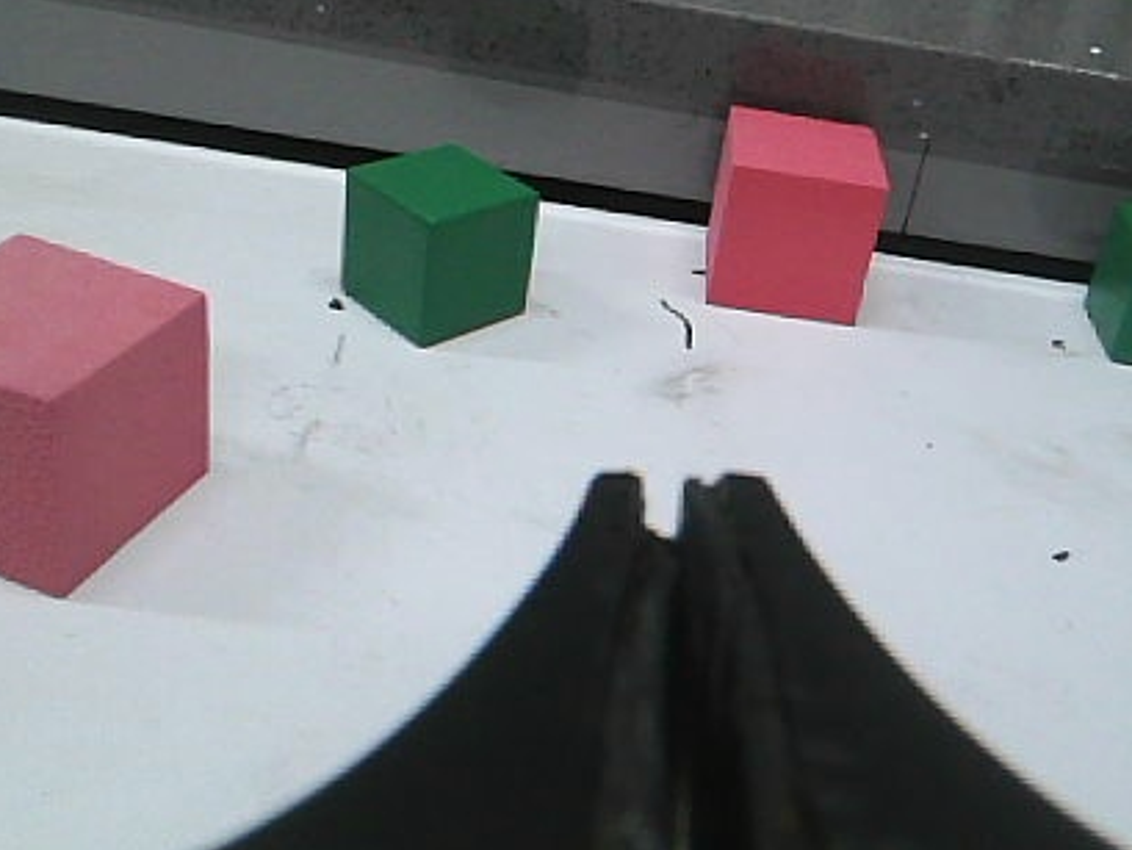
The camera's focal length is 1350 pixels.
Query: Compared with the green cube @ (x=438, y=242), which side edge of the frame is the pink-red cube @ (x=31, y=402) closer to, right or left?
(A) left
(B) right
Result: A
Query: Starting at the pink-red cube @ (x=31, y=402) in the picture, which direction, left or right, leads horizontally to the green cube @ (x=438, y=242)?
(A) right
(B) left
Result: A
